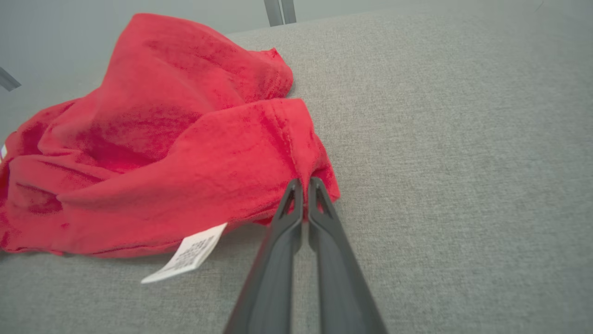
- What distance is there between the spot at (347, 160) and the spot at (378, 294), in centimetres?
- 8.6 centimetres.
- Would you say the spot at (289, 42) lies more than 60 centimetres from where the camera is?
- No.
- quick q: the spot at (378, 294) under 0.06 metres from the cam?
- No.
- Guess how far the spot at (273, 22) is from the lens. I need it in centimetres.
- 62.3 centimetres.
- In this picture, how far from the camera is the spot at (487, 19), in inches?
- 10.6 inches.
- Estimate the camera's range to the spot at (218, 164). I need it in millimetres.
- 123 millimetres.
